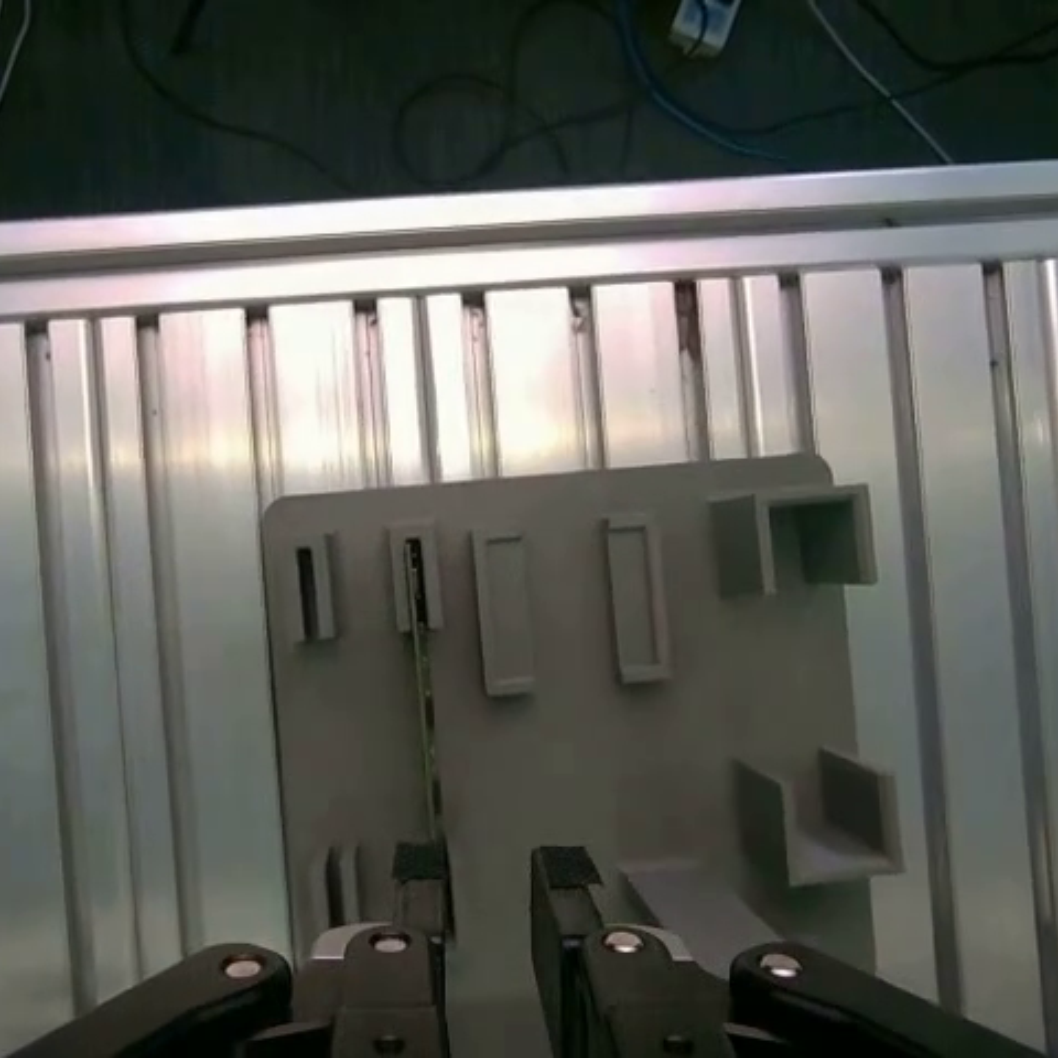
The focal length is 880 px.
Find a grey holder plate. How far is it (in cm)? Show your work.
Position in the image: (642, 655)
Opposite edges: (282, 777), (853, 728)
Apparent span = sqrt((853 - 282)**2 + (777 - 728)**2) = 573 px
Physical span ~ 20.6 cm
Distance from the camera = focal length * physical span / apparent span = 880 * 20.6 / 573 = 31.6 cm
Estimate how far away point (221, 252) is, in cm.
32.3
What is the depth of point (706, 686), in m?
0.313
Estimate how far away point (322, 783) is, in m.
0.309
